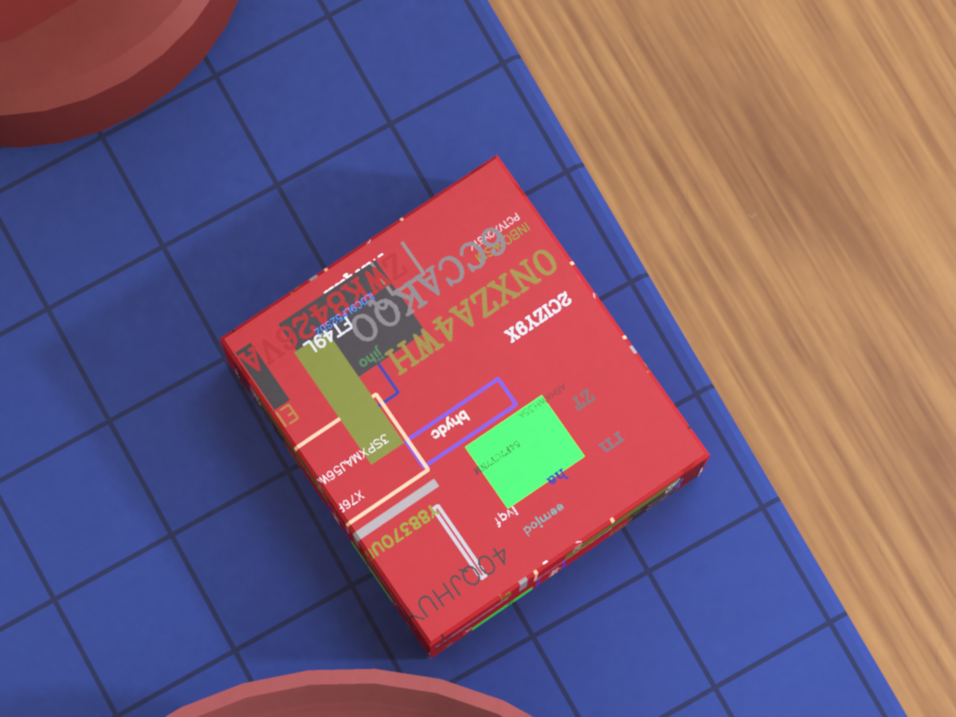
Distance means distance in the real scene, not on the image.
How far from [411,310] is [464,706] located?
3.44 inches

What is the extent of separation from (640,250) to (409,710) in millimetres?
762

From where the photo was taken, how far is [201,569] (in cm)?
67.4

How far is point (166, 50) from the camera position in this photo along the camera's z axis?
664mm

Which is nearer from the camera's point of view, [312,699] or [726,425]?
[312,699]

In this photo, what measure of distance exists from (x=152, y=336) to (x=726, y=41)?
757mm

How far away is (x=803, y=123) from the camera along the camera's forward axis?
139.6cm

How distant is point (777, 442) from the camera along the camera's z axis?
1.368 meters

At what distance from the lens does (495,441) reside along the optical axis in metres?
0.651

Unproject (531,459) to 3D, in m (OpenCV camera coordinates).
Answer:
(0.012, 0.022, 0.651)

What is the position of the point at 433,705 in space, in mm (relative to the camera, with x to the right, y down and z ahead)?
(-9, 73, 635)

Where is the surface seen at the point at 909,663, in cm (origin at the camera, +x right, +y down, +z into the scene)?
(19.2, 13.6, 134.9)

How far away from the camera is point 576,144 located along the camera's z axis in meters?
1.393

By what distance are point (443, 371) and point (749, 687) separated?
9.8cm

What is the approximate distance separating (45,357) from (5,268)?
0.023 metres

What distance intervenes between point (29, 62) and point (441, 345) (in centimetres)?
10.9

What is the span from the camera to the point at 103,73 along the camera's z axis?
26.01 inches

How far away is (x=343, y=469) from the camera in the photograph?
650mm

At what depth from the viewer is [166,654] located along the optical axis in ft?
2.199
